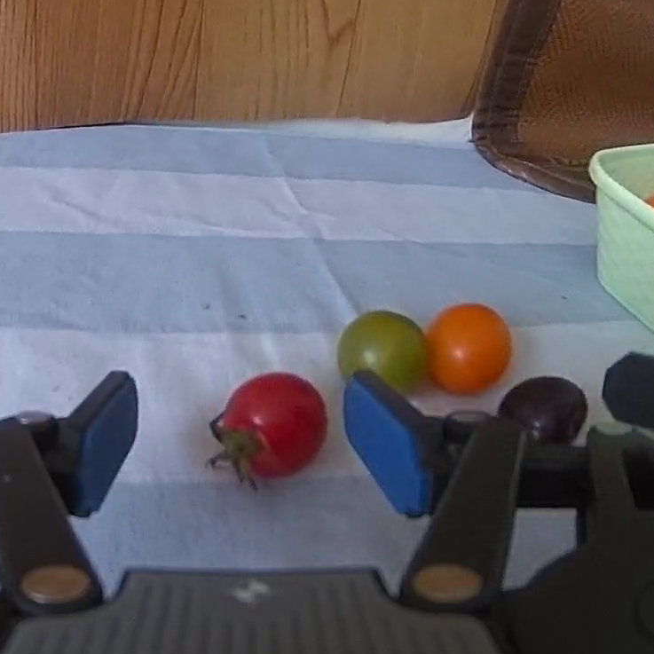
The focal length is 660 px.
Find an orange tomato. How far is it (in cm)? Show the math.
Pixel: (468, 341)
Opposite edges: (468, 304), (468, 394)
Apparent size = 394 - 304 = 90 px
Actual size: about 2.9 cm
Distance = focal length * actual size / apparent size = 660 * 2.9 / 90 = 21.3 cm
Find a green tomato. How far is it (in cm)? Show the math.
Pixel: (379, 341)
Opposite edges: (340, 339), (427, 359)
Apparent size = sqrt((427 - 340)^2 + (359 - 339)^2) = 89 px
Actual size: about 2.8 cm
Distance = focal length * actual size / apparent size = 660 * 2.8 / 89 = 20.8 cm
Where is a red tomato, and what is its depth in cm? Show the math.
Pixel: (271, 429)
Opposite edges: (211, 428), (327, 428)
Apparent size = 327 - 211 = 116 px
Actual size: about 3.1 cm
Distance = focal length * actual size / apparent size = 660 * 3.1 / 116 = 17.6 cm
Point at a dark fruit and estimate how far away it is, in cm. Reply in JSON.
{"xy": [552, 408], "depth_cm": 17.5}
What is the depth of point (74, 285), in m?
0.23
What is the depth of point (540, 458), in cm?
9.1
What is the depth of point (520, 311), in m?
0.25
